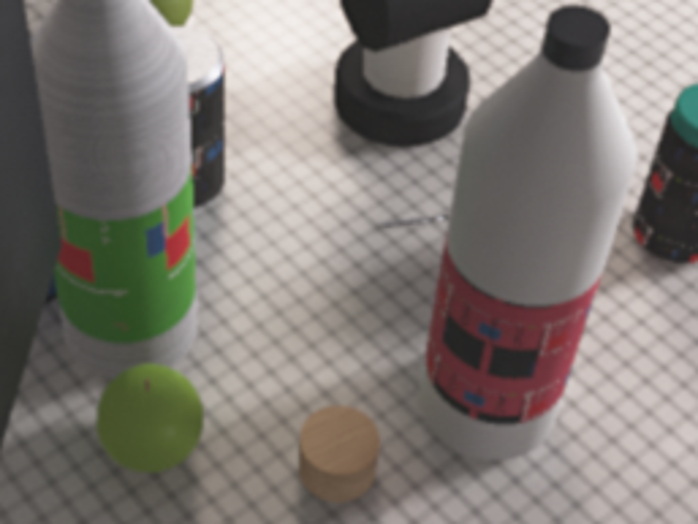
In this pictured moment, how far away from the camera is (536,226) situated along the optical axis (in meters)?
0.663

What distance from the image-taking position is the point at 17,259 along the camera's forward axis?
63.0 centimetres

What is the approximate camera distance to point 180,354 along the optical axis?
857 mm

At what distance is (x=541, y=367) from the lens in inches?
29.83

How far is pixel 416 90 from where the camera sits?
98.1 cm

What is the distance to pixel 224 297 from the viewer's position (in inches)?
35.32

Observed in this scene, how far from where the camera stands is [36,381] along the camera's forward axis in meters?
0.844

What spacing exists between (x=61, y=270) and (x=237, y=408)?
0.144m

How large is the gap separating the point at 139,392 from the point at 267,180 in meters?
0.246

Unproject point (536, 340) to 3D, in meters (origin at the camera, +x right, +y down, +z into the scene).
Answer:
(0.102, 0.043, 0.735)

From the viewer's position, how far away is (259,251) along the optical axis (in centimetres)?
92.5

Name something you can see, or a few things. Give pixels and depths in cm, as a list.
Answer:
- jar (696,172): 86.7 cm
- bottle (525,242): 67.4 cm
- cylinder (338,452): 78.8 cm

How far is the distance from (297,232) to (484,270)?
0.261 meters

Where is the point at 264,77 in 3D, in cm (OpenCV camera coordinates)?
(-6.7, -14.6, 104.0)
